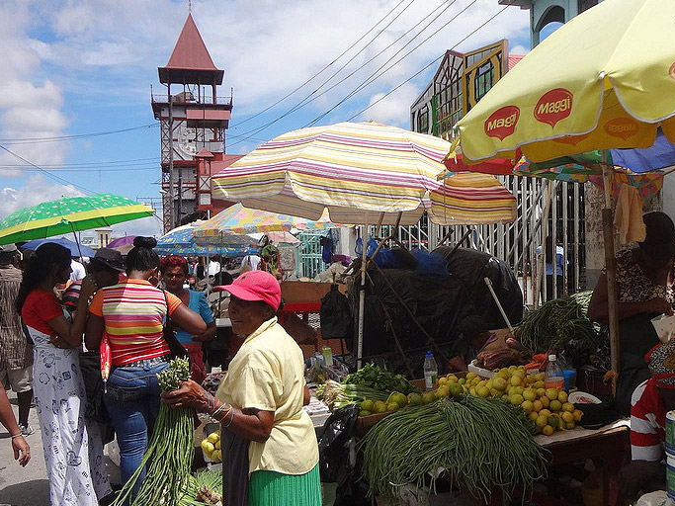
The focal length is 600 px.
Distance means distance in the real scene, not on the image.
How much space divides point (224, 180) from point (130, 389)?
2.03 m

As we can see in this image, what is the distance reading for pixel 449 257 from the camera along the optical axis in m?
6.98

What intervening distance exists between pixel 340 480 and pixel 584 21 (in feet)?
10.4

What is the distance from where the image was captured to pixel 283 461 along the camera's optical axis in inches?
107

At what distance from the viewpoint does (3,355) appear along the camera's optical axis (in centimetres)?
651

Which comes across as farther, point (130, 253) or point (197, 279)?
point (197, 279)

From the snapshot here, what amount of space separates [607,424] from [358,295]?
3137 millimetres

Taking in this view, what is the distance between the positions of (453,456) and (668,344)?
4.60 ft

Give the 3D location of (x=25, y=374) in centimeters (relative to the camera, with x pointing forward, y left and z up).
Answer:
(668, 343, -133)

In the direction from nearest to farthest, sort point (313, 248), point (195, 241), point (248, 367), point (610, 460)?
point (248, 367) < point (610, 460) < point (195, 241) < point (313, 248)

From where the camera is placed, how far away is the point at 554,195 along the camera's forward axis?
7.93 m

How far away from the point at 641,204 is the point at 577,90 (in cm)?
242

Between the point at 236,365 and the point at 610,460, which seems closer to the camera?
the point at 236,365

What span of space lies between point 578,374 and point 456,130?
89.8 inches

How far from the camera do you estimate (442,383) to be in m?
4.68

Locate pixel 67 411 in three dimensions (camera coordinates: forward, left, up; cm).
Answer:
(432, 192, -113)

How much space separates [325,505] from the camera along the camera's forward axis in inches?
161

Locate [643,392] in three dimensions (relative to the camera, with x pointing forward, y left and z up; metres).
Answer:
(2.88, -1.50, -0.68)

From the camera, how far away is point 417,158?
16.7 feet

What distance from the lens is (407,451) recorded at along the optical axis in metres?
3.61

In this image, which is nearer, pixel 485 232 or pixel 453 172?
pixel 453 172

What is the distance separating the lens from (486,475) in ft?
11.4

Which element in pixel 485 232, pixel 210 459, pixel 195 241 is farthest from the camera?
pixel 195 241
